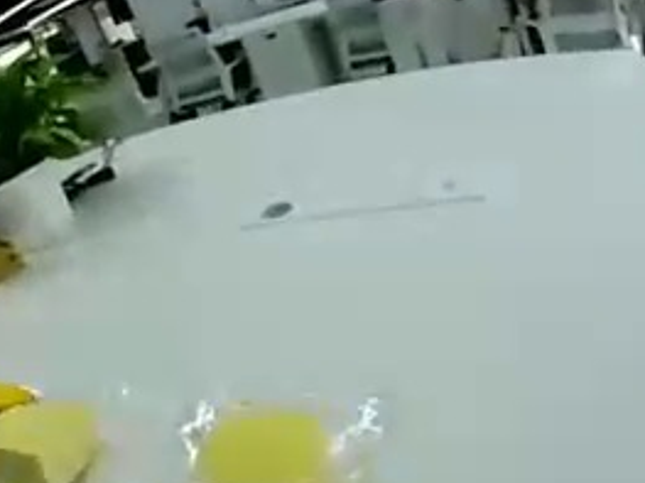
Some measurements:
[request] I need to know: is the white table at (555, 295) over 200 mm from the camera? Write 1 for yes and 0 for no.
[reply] 1
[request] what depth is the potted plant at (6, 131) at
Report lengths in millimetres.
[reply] 680
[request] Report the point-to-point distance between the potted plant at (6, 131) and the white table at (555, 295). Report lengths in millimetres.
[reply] 758
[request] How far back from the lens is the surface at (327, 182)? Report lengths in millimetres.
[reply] 678
